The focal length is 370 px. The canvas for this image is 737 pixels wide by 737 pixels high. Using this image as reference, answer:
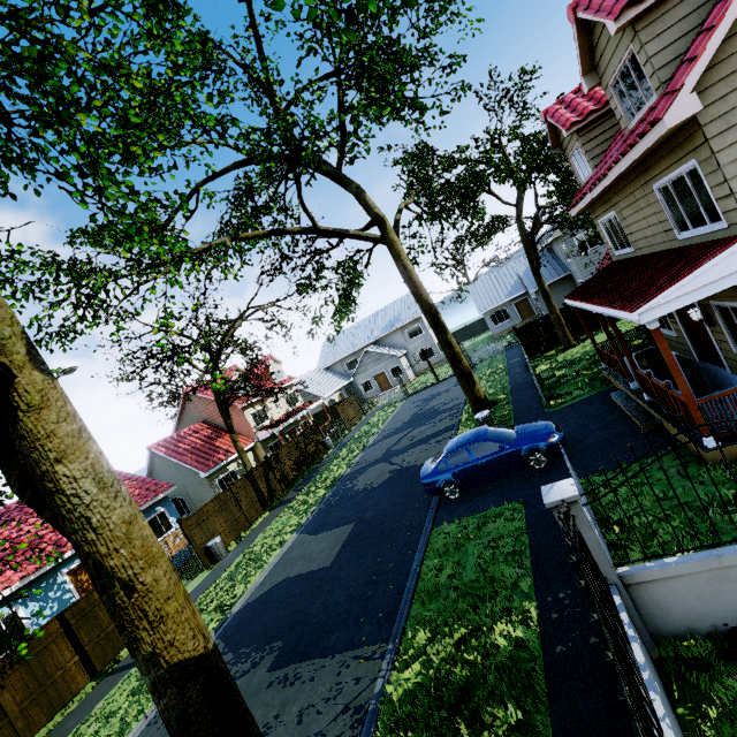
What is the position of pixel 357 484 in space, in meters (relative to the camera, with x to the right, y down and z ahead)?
(-0.53, 5.66, 18.02)

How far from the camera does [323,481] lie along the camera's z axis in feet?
69.9

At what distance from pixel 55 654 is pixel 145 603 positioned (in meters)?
14.3

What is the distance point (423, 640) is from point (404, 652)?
16.1 inches

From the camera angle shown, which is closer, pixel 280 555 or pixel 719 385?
pixel 719 385

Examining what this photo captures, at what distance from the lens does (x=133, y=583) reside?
268cm

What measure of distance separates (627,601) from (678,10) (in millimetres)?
9474

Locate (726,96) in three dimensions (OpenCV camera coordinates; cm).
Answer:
(584, -445, 602)

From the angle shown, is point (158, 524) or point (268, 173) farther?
point (158, 524)

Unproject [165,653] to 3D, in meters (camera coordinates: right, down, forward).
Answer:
(-1.47, 2.07, 2.67)

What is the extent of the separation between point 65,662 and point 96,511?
47.7 feet

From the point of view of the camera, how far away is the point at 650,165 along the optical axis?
323 inches

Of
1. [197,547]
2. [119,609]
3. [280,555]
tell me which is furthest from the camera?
[197,547]

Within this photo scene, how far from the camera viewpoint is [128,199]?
5719mm

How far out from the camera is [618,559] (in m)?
6.46

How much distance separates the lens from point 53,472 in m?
2.70

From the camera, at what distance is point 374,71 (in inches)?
637

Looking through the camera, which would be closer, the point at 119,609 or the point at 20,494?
the point at 119,609

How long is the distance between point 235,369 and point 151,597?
28388 mm

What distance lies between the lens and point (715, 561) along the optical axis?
442 centimetres

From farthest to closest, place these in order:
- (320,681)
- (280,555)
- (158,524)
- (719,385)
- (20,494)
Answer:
(158,524), (280,555), (719,385), (320,681), (20,494)

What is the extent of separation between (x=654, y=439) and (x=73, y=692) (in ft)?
61.0

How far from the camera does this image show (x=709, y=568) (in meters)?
4.45
